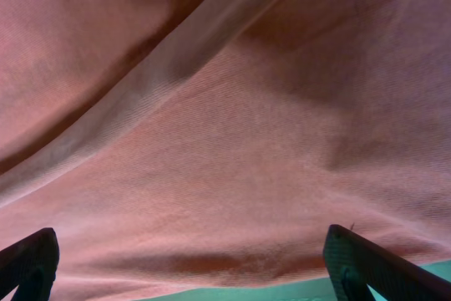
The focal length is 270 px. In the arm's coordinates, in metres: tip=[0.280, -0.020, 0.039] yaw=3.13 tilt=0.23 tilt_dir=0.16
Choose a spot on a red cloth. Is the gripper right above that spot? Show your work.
Red cloth: pixel (200, 159)
Spot straight below the gripper: (211, 172)
Gap right in the picture ≈ -0.007 m
Gap up in the picture ≈ 0.007 m
Picture right, in the arm's axes = (cos(yaw), sin(yaw)) = (cos(3.13), sin(3.13)) = (-1.000, 0.012)
Picture up, in the arm's axes = (-sin(yaw), cos(yaw)) = (-0.012, -1.000)
Move = gap right × picture right + gap up × picture up = -0.007 × (-1.000, 0.012) + 0.007 × (-0.012, -1.000) = (0.007, -0.007) m
Goal = tip + move = (0.280, -0.020) + (0.007, -0.007) = (0.287, -0.027) m
Length of the move = √(0.007² + (-0.007)²) = 0.010 m
Lined up (within 0.02 m)? 0.010 < 0.02, so yes
